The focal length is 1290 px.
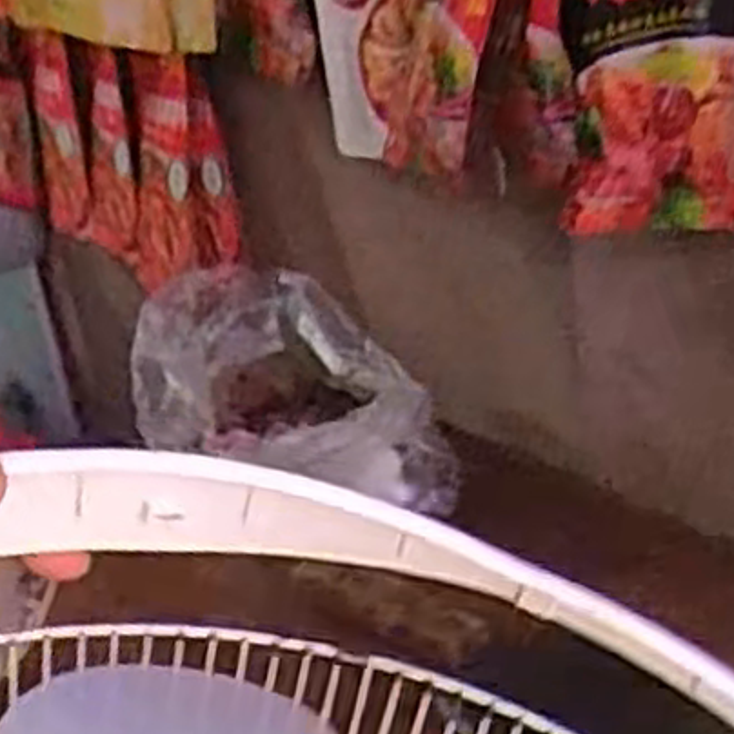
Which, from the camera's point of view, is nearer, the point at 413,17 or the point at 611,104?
the point at 611,104

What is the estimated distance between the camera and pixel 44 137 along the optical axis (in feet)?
4.594

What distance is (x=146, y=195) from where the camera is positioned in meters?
1.185

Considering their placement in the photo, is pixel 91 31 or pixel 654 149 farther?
pixel 91 31

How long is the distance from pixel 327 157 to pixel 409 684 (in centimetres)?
61.6

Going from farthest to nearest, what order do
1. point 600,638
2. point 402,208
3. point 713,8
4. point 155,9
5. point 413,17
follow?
1. point 155,9
2. point 402,208
3. point 413,17
4. point 713,8
5. point 600,638

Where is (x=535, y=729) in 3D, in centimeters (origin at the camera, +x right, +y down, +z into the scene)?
(5.7, 12.2, 43.0)

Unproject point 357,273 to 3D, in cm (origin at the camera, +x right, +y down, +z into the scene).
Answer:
(-0.8, -7.7, 106.1)

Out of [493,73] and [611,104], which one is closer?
[611,104]

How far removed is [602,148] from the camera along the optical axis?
677 mm

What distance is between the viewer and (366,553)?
382mm

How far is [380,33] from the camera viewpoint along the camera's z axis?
85.2 cm

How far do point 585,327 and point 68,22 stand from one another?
23.52 inches

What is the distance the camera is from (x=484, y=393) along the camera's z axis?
99.6 cm

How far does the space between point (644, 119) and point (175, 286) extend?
0.481 metres

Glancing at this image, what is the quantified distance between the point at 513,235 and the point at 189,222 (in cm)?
40.6

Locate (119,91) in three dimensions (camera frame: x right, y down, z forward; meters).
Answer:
(-0.228, -0.254, 1.208)

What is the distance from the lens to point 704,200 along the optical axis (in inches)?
26.35

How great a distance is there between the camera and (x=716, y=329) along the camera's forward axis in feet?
2.466

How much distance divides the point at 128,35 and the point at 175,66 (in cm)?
6.0

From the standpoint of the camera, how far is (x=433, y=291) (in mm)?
992

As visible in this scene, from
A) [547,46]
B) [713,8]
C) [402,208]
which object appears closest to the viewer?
[713,8]

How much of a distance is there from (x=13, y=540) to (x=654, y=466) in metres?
0.581
